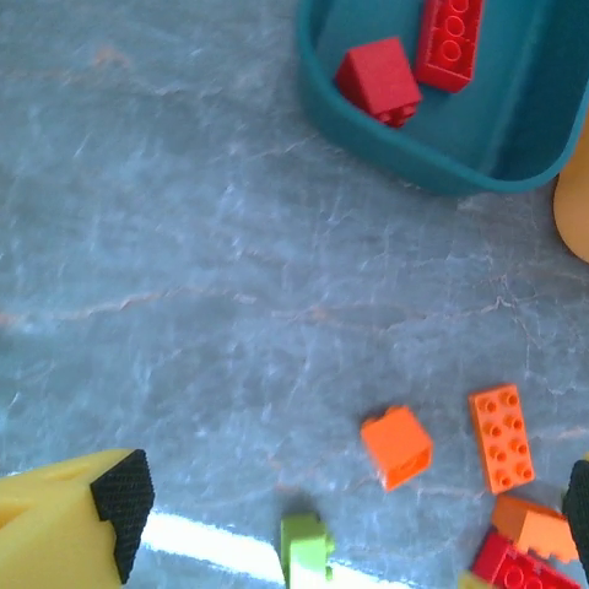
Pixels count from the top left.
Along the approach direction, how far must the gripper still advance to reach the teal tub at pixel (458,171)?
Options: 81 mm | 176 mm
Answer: 176 mm
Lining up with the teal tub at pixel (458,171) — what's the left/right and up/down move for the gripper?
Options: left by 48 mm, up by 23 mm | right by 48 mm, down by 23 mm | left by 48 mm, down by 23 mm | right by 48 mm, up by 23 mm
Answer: right by 48 mm, up by 23 mm
